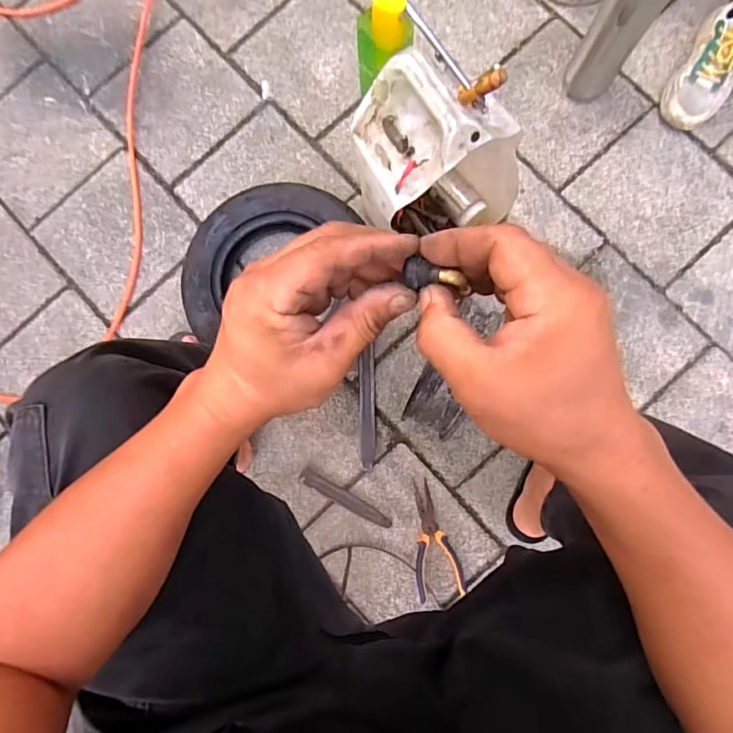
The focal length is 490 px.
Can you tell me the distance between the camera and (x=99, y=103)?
0.914 meters

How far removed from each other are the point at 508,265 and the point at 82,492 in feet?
0.949

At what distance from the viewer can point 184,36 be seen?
92.2 centimetres

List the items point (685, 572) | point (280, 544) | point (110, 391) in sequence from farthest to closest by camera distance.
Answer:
1. point (280, 544)
2. point (110, 391)
3. point (685, 572)

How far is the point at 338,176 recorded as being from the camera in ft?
2.934

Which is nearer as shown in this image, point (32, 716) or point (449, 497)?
point (32, 716)

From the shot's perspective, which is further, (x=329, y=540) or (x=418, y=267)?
(x=329, y=540)

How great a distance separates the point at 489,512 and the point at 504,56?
81.6 cm

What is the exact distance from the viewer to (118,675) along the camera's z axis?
35.3 cm

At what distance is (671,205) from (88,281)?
1.039m

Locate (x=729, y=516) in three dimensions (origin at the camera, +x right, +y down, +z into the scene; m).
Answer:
(0.239, 0.099, 0.324)

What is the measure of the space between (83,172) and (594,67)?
911mm

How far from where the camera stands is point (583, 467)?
0.799ft

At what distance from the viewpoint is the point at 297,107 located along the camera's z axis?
35.76 inches

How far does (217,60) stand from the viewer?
91.5 centimetres

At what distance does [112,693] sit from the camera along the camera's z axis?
13.67 inches

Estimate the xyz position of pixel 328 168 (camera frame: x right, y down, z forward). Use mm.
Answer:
(-70, -360, 899)

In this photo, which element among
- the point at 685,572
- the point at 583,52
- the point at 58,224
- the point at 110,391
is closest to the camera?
the point at 685,572

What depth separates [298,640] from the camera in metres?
0.452

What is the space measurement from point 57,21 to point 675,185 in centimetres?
116.8

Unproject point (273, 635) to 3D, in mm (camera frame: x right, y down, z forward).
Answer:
(-83, 241, 437)

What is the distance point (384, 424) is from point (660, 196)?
24.62 inches
